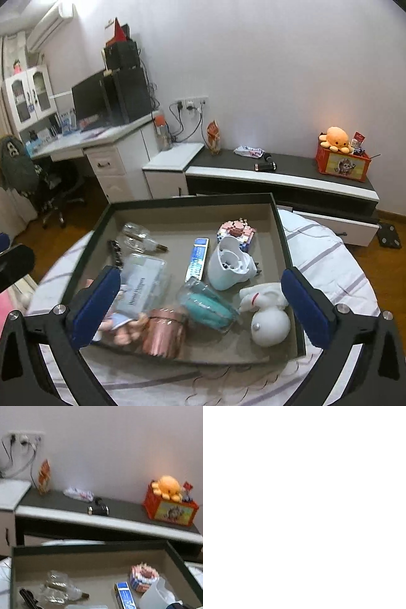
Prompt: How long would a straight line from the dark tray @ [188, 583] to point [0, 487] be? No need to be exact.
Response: 1208 mm

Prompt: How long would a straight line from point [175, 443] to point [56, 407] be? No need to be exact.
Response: 782 mm

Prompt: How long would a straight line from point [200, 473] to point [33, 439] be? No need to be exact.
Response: 1160 mm

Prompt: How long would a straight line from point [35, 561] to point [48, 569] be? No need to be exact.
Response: 25 mm

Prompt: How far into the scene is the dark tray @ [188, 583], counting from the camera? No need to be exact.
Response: 293 mm

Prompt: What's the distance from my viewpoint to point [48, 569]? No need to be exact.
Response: 294 mm

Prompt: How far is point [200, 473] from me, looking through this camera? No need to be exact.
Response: 1343 mm

